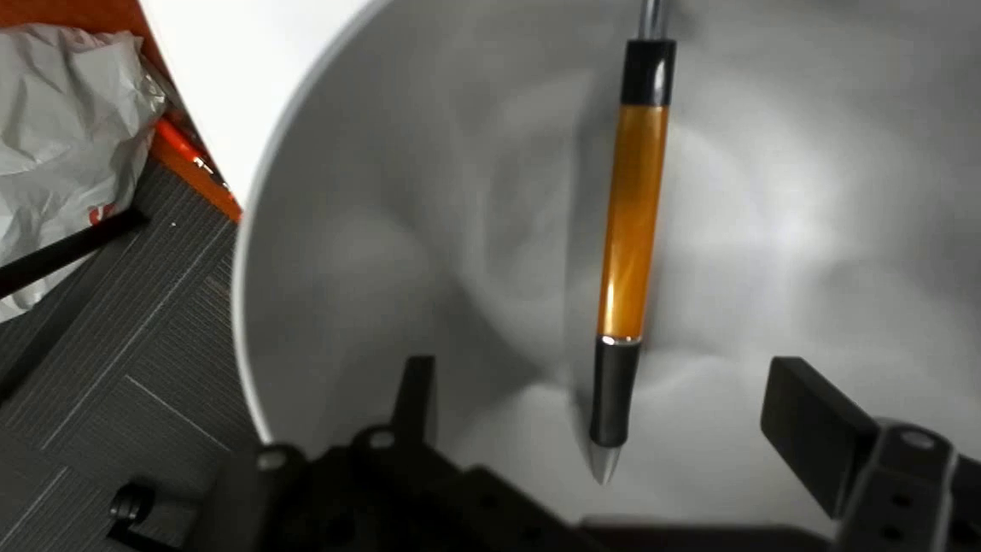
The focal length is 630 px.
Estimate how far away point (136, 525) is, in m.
1.094
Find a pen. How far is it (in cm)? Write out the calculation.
Location: (633, 214)
Edges: (605, 238), (653, 244)
Span in pixels = sqrt((653 - 605)**2 + (244 - 238)**2) = 48 px
True span ~ 1.2 cm
Distance from the camera = focal length * true span / span in pixels = 630 * 1.2 / 48 = 15.8 cm
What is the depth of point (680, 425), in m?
0.196
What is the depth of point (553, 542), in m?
0.082
